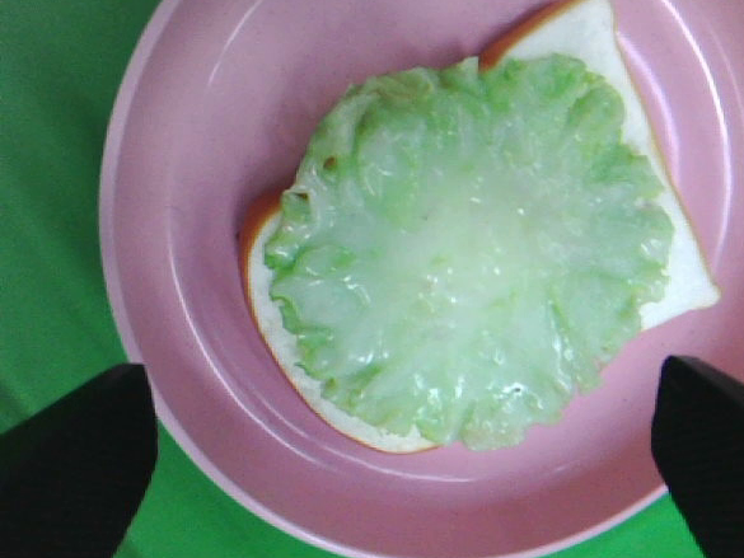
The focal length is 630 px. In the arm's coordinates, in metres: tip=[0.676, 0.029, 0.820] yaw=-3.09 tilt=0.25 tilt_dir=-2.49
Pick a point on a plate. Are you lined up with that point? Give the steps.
Plate: at (249, 50)
Spot straight below the gripper: (358, 308)
Gap right in the picture ≈ -0.027 m
Gap up in the picture ≈ 0.070 m
Picture right, in the arm's axes = (cos(yaw), sin(yaw)) = (cos(-3.09), sin(-3.09)) = (-0.999, -0.052)
Picture up, in the arm's axes = (-sin(yaw), cos(yaw)) = (0.052, -0.999)
Move = gap right × picture right + gap up × picture up = -0.027 × (-0.999, -0.052) + 0.070 × (0.052, -0.999) = (0.031, -0.069) m
Target = tip + move = (0.676, 0.029) + (0.031, -0.069) = (0.707, -0.040) m
Distance to move = √(0.031² + (-0.069)²) = 0.076 m
Lined up (within 0.02 m)? 0.076 ≥ 0.02, so no
